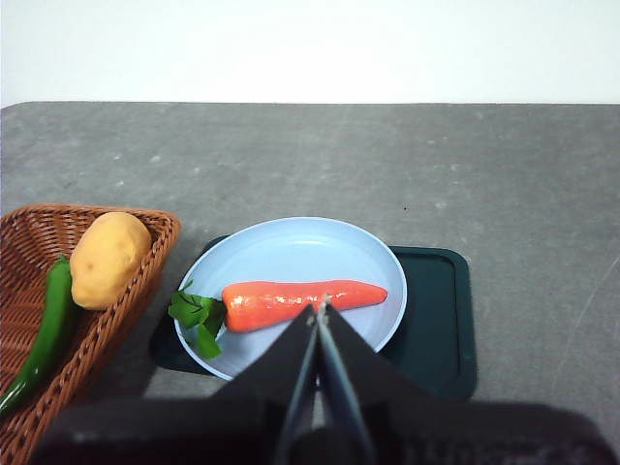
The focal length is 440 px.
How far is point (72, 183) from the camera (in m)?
0.61
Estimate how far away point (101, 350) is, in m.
0.31
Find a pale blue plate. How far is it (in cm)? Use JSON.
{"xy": [287, 249], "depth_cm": 44.2}
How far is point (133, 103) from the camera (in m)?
0.82
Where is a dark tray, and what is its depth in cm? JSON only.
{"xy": [431, 348], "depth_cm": 34.8}
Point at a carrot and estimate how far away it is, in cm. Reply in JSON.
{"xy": [257, 304], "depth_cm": 35.0}
